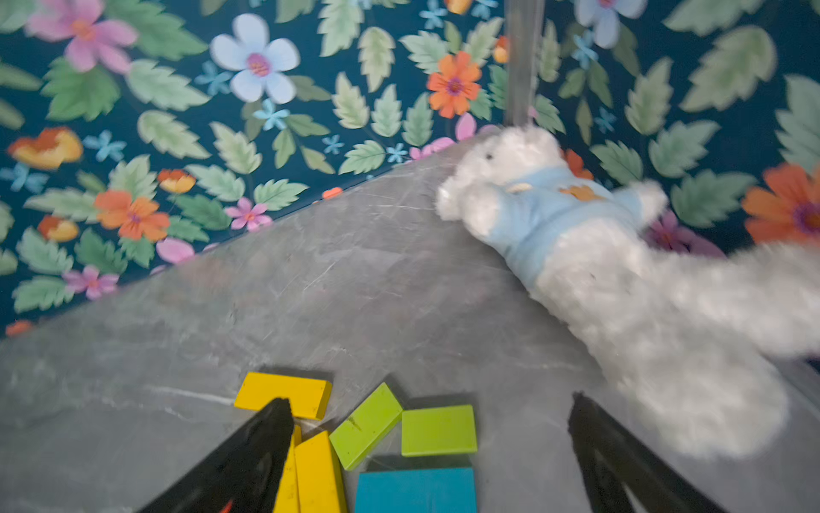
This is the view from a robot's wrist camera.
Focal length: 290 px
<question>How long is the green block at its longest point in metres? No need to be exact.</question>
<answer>0.06 m.</answer>
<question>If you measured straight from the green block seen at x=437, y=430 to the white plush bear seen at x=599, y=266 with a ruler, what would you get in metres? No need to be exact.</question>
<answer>0.17 m.</answer>
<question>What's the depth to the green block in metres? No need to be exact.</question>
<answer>0.23 m.</answer>
